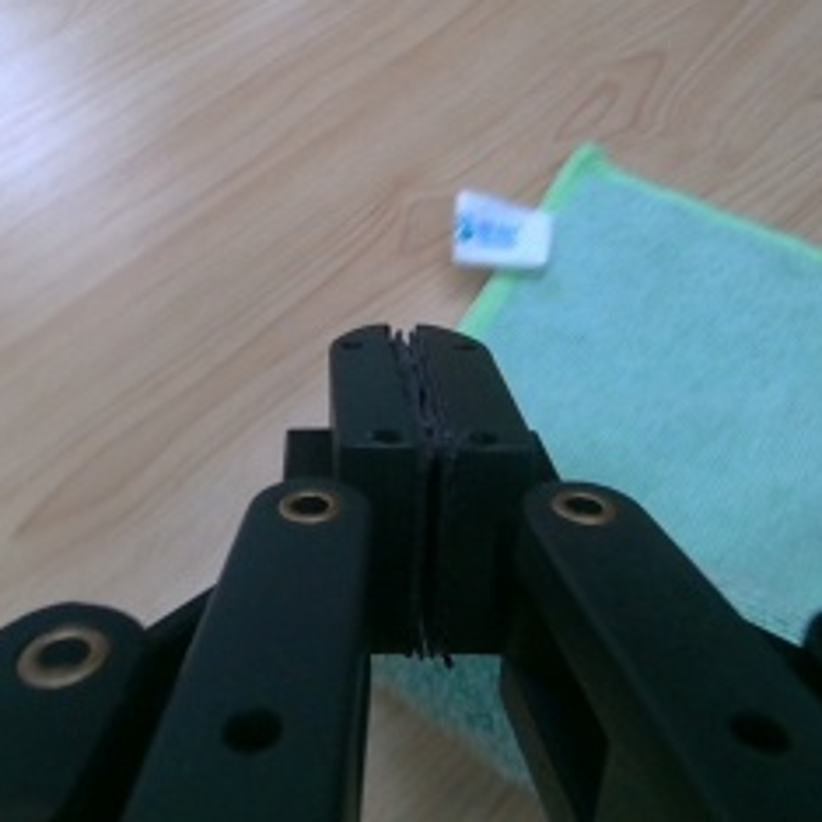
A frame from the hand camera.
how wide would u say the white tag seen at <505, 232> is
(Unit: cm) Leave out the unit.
2.7
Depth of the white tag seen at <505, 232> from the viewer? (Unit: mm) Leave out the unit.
219
